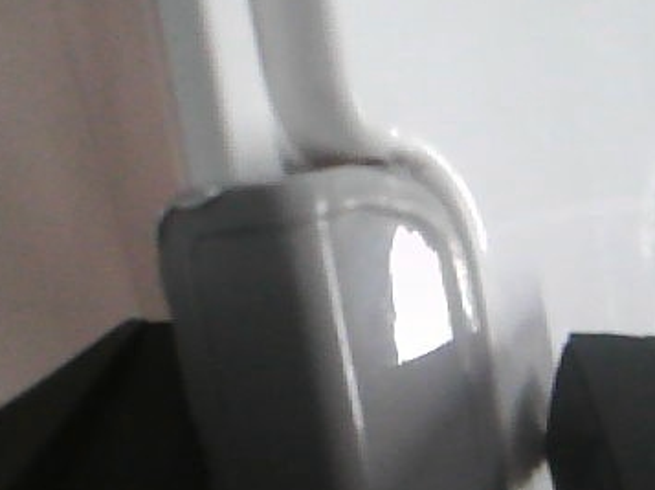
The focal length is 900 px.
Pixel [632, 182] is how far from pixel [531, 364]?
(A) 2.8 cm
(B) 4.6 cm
(B)

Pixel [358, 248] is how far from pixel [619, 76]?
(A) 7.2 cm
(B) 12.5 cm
(A)

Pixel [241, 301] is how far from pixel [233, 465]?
1.8 cm.

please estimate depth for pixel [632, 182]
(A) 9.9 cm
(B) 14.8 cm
(B)

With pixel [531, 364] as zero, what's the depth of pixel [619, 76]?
2.4 cm.

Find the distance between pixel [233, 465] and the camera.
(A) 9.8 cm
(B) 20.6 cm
(A)

